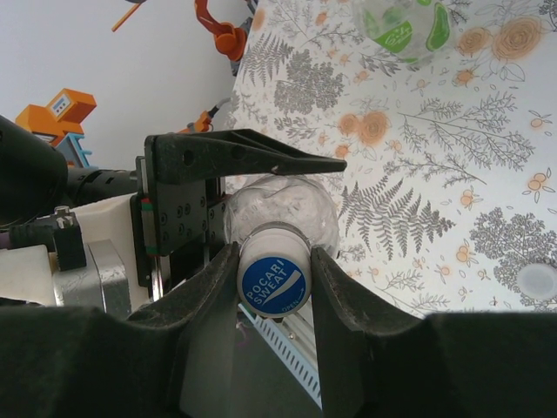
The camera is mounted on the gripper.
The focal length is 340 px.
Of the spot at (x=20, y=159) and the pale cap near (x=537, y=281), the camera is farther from the pale cap near (x=537, y=281).
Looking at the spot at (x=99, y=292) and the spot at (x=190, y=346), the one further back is the spot at (x=99, y=292).
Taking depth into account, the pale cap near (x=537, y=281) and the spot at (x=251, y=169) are 29cm apart.
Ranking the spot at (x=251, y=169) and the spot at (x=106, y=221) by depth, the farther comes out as the spot at (x=251, y=169).
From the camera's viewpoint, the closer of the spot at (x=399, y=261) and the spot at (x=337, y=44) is the spot at (x=399, y=261).
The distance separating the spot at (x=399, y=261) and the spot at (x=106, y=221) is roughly 35cm.
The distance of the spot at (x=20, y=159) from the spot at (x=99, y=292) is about 10cm.
